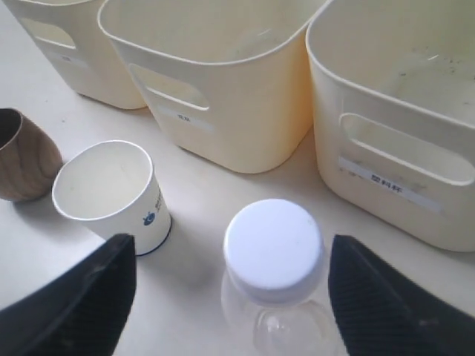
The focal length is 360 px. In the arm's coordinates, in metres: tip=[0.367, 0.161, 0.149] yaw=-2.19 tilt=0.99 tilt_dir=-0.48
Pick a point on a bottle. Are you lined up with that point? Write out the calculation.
Bottle: pixel (274, 253)
Spot straight below the gripper: (243, 276)
Error right in the image ~ 0.013 m
Error up in the image ~ 0.008 m
Image right, in the arm's axes = (cos(yaw), sin(yaw)) = (cos(-2.19), sin(-2.19)) = (-0.580, -0.814)
Image up, in the arm's axes = (-sin(yaw), cos(yaw)) = (0.814, -0.580)
Move = error right * image right + error up * image up = 0.013 * (-0.580, -0.814) + 0.008 * (0.814, -0.580) = (-0.001, -0.015) m
Target = tip + move = (0.367, 0.161) + (-0.001, -0.015) = (0.366, 0.146) m
Length of the move = sqrt((-0.001)**2 + (-0.015)**2) = 0.015 m
Lined up (within 0.02 m)? 0.015 < 0.02, so yes
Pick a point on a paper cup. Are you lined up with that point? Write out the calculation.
Paper cup: pixel (112, 193)
Spot straight below the gripper: (243, 276)
Error right in the image ~ -0.138 m
Error up in the image ~ 0.124 m
Image right, in the arm's axes = (cos(yaw), sin(yaw)) = (cos(-2.19), sin(-2.19)) = (-0.580, -0.814)
Image up, in the arm's axes = (-sin(yaw), cos(yaw)) = (0.814, -0.580)
Move = error right * image right + error up * image up = -0.138 * (-0.580, -0.814) + 0.124 * (0.814, -0.580) = (0.181, 0.040) m
Target = tip + move = (0.367, 0.161) + (0.181, 0.040) = (0.548, 0.201) m
Length of the move = sqrt(0.181**2 + 0.040**2) = 0.185 m
Lined up (within 0.02 m)? 0.185 >= 0.02, so no
